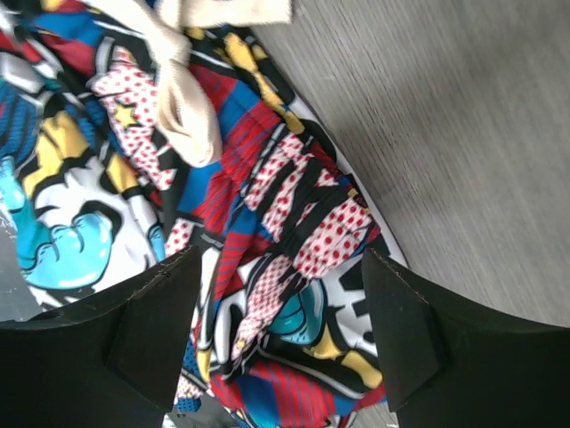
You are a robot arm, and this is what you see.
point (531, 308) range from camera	0.188 meters
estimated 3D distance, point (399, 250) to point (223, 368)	0.120 meters
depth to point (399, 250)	0.200 meters
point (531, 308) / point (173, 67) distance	0.226 meters
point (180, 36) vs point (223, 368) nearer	point (180, 36)
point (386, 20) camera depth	0.157 meters
